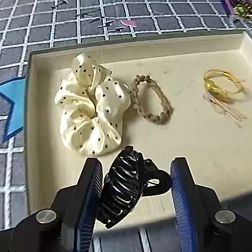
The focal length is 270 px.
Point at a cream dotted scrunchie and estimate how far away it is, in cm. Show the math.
Position in the image: (89, 110)
Edge pixels: (57, 92), (122, 121)
Apparent size = √((122 - 57)² + (121 - 92)²) = 71 px
True size ≈ 7.2 cm
Distance from the camera = focal length · true size / apparent size = 270 · 7.2 / 71 = 27.4 cm
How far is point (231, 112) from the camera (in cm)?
29.3
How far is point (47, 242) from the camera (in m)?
0.067
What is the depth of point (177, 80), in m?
0.320
